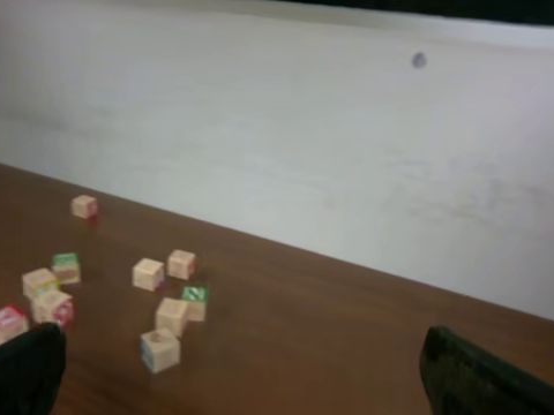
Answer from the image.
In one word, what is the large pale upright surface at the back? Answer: Wall
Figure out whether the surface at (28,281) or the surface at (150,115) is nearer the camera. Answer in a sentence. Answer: The surface at (28,281) is closer to the camera.
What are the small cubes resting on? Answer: A brown wooden surface
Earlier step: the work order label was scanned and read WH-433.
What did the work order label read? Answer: The work order label read WH-433.
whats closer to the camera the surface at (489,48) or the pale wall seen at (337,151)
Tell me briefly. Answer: Looks like the surface at (489,48).
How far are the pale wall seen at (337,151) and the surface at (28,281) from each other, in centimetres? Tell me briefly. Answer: Roughly 47.2 cm in a straight line.
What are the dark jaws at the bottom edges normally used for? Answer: Gripping objects
